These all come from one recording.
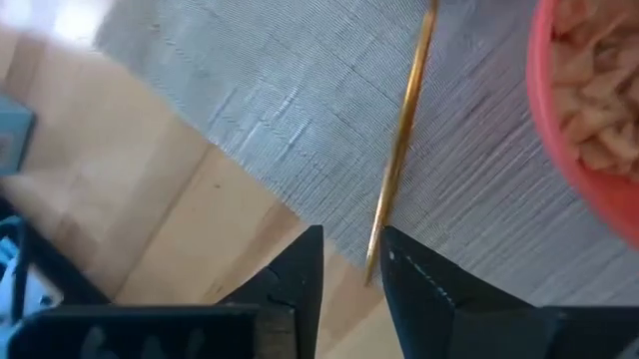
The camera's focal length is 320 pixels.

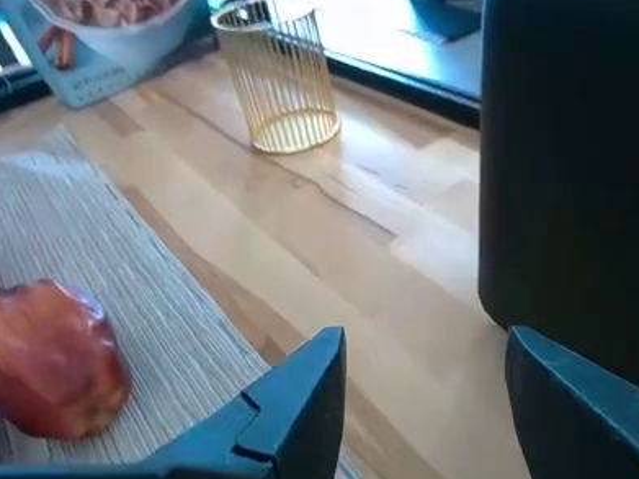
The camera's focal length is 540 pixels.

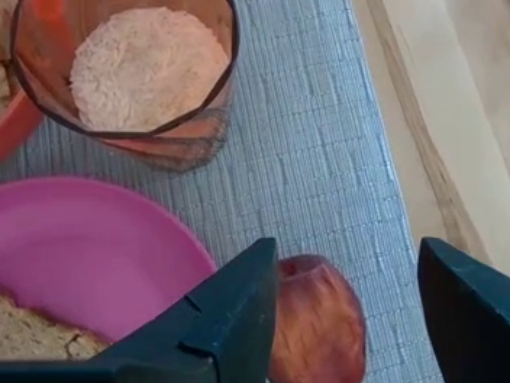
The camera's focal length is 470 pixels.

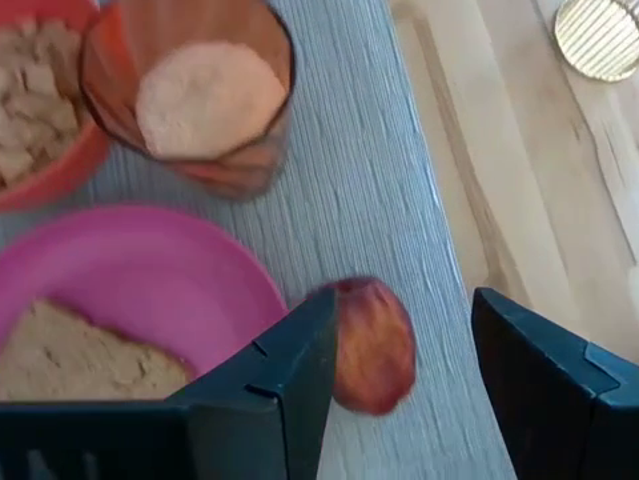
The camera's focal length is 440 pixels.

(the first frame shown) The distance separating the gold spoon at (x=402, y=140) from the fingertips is 8.1 centimetres.
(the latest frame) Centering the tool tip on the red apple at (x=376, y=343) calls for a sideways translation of 0.9 centimetres left.
